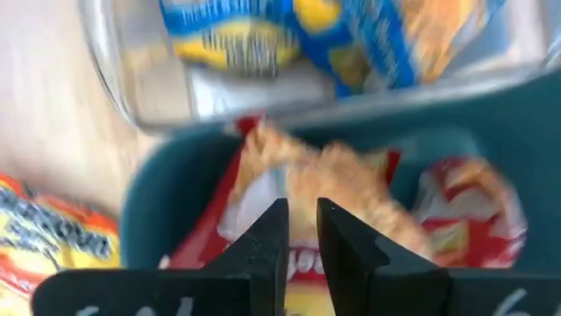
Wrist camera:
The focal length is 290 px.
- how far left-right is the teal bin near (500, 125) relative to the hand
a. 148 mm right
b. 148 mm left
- a
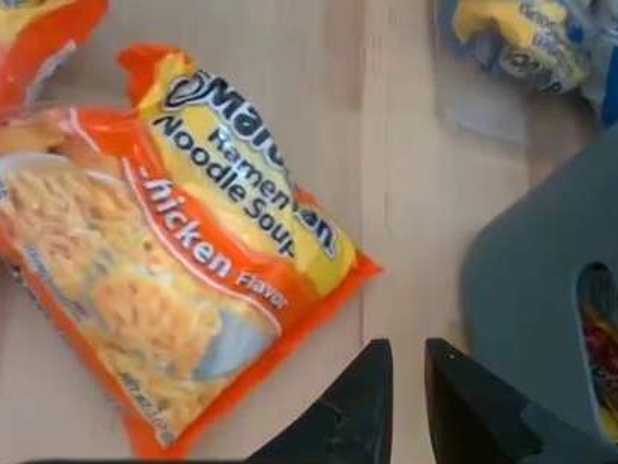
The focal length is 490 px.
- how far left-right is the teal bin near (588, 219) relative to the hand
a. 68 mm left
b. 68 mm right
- b
